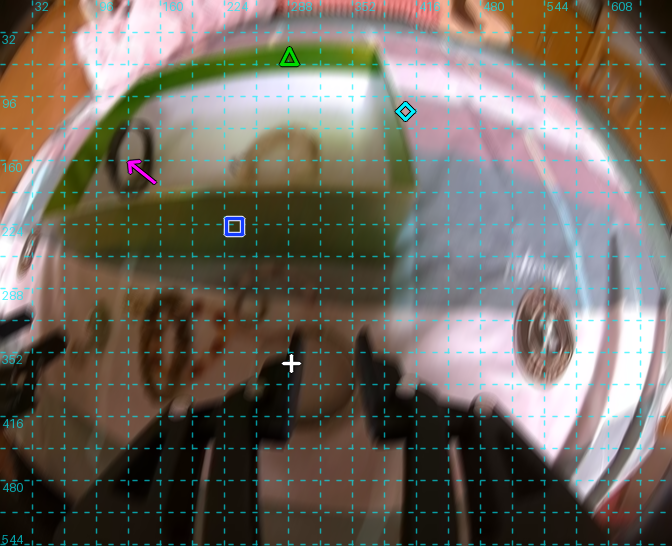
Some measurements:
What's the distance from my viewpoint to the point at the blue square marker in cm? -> 13.0 centimeters.
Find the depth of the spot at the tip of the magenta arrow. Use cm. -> 20.8 centimeters.
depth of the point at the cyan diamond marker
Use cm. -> 24.1 centimeters.
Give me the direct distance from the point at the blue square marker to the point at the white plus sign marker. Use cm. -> 7.9 centimeters.
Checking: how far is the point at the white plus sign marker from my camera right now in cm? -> 9.1 centimeters.
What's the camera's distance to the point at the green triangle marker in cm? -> 18.9 centimeters.
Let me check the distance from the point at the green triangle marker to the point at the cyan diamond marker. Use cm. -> 14.1 centimeters.
